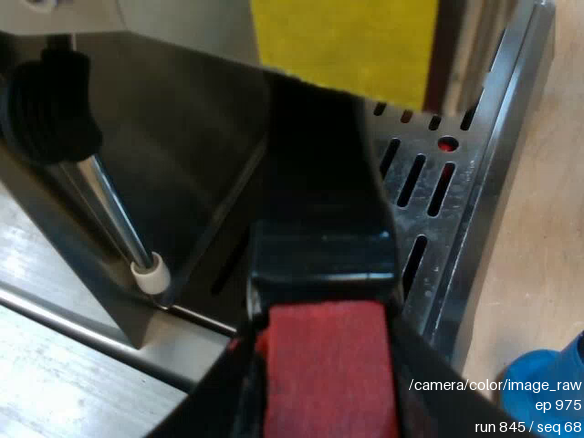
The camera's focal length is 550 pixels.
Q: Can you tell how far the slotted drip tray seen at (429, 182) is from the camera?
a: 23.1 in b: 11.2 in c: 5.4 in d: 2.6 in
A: b
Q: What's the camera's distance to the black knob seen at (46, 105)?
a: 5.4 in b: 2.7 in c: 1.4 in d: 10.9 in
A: a
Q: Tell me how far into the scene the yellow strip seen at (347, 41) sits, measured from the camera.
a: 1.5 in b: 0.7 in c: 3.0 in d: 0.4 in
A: c
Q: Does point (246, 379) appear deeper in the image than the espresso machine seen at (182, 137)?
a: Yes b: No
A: b
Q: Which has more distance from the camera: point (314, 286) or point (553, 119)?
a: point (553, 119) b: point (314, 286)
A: a
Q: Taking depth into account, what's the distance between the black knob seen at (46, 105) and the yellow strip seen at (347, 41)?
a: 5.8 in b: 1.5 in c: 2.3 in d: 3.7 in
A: d
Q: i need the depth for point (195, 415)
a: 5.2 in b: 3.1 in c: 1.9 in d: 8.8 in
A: b
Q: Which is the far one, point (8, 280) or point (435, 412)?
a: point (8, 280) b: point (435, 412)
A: a
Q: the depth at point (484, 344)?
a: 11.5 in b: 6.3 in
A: a
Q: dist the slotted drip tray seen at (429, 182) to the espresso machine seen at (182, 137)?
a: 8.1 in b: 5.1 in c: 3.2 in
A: b
